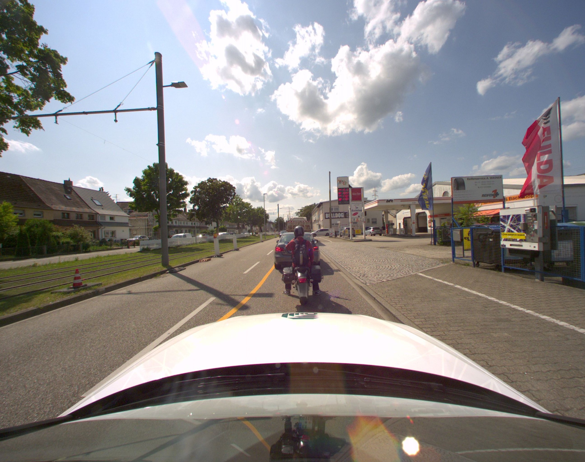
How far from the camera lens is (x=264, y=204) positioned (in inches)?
1655

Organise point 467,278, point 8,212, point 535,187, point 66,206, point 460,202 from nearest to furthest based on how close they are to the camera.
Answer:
point 467,278, point 460,202, point 535,187, point 8,212, point 66,206

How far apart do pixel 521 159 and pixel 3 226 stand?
1550 inches

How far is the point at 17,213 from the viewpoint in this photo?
86.6 feet

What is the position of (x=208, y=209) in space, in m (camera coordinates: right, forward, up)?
(-15.36, 38.15, 3.48)

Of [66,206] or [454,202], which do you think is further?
[66,206]

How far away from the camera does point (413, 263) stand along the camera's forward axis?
8.52 metres

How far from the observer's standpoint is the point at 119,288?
680 centimetres

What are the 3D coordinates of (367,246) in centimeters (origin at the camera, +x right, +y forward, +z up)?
(531, 1634, -127)

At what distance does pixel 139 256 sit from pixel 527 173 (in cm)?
2368

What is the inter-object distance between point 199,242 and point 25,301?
28.7m

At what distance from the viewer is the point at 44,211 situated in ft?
95.0

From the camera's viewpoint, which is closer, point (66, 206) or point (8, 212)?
point (8, 212)

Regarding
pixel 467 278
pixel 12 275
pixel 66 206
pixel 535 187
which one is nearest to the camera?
pixel 467 278

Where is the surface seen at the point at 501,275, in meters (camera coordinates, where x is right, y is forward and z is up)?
(5.40, 5.78, -1.20)

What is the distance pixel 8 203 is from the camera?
21750 mm

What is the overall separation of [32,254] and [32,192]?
58.5 ft

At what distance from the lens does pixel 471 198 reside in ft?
27.0

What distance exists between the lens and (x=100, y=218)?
37242 mm

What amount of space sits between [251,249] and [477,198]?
15426 mm

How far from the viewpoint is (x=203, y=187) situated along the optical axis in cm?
3965

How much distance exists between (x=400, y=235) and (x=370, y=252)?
21.0 m

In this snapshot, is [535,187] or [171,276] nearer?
[171,276]
